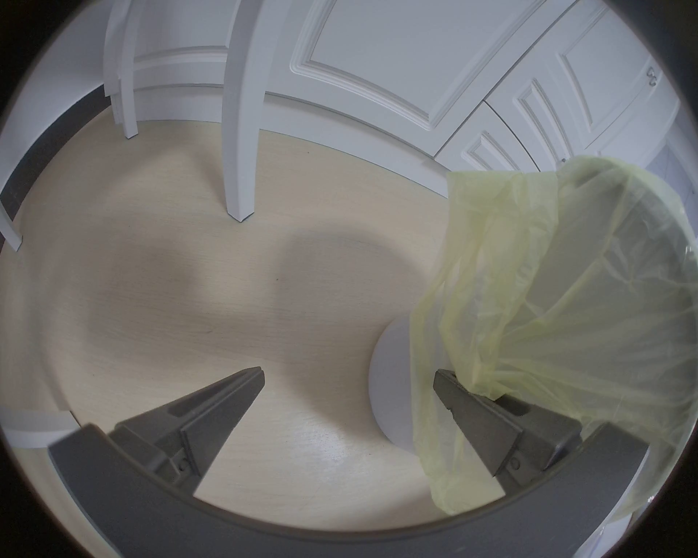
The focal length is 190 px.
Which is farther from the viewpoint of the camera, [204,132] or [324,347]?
[204,132]

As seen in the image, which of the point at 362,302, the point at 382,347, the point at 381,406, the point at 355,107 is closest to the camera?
the point at 381,406

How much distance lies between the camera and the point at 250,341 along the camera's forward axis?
162 millimetres

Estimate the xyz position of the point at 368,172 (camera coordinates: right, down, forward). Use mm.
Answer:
(45, -239, 383)

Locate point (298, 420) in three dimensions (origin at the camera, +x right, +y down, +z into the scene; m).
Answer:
(-0.046, 0.131, 0.147)

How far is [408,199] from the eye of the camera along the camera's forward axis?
1.304 feet

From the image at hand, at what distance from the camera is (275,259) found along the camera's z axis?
0.684 ft

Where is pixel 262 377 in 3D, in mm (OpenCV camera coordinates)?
(-47, 54, 90)

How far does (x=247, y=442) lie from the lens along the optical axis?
0.121m

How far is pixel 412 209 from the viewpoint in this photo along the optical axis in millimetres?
385

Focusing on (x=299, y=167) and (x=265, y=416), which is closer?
(x=265, y=416)

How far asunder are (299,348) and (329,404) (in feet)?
0.208

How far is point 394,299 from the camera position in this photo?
256mm

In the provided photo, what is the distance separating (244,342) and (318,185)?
0.857 ft

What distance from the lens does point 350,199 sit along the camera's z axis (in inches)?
12.25

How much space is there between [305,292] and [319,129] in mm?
349

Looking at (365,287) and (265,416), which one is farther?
(365,287)

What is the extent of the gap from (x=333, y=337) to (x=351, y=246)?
131 millimetres

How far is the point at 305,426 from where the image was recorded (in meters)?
0.147

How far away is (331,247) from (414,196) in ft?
0.970

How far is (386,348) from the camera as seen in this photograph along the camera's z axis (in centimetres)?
18.6

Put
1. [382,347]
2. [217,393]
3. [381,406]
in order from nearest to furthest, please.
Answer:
[217,393]
[381,406]
[382,347]

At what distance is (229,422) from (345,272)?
0.661 ft
